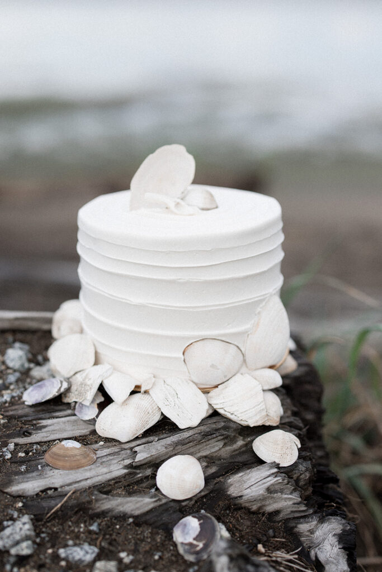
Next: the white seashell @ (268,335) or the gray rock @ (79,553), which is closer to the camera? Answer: The gray rock
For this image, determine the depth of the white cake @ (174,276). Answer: 54.4 cm
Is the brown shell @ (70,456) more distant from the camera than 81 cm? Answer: No
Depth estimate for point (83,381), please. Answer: 58.0 cm
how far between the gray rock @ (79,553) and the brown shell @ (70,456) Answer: 7.9 cm
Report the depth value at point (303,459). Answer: 56.0 cm
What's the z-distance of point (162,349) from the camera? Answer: 56.7 cm
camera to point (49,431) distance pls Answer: 55.5 cm
